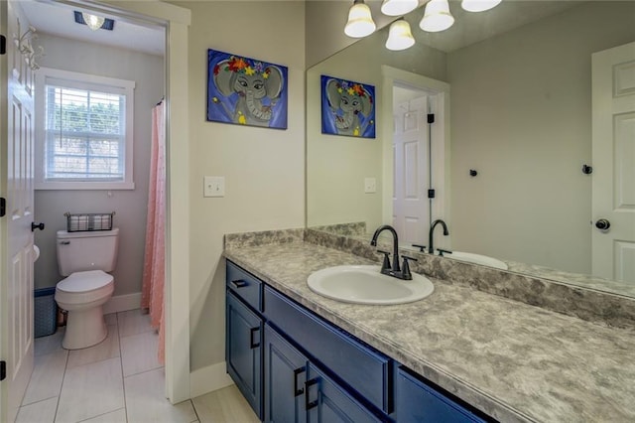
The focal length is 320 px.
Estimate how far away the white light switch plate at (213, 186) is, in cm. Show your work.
Edge pixels: (203, 186), (225, 186)
True size ≈ 12.0 cm
Size in the image = 225 - 203 = 22 px
Distance from the camera = focal length * true size / size in the image = 320 * 12.0 / 22 = 174.5 cm
